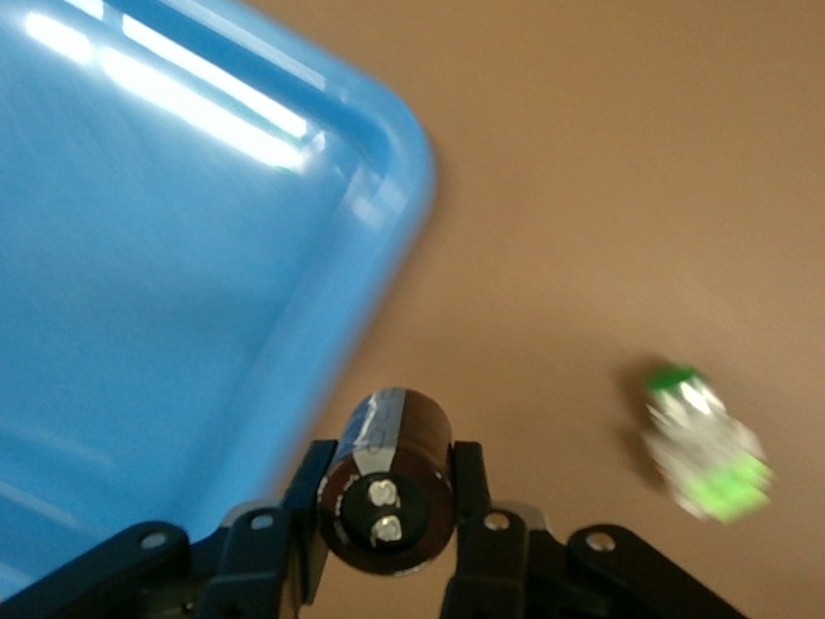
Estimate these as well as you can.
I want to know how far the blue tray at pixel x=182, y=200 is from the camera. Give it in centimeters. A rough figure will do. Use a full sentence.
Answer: The distance from the camera to the blue tray at pixel x=182, y=200 is 26 cm.
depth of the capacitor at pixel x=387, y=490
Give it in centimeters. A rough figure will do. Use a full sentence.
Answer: The capacitor at pixel x=387, y=490 is at a depth of 13 cm.
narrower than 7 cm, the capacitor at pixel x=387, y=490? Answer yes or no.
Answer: Yes.
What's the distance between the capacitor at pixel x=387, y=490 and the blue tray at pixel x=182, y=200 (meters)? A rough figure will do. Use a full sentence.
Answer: Going straight from the capacitor at pixel x=387, y=490 to the blue tray at pixel x=182, y=200 covers 0.19 m.
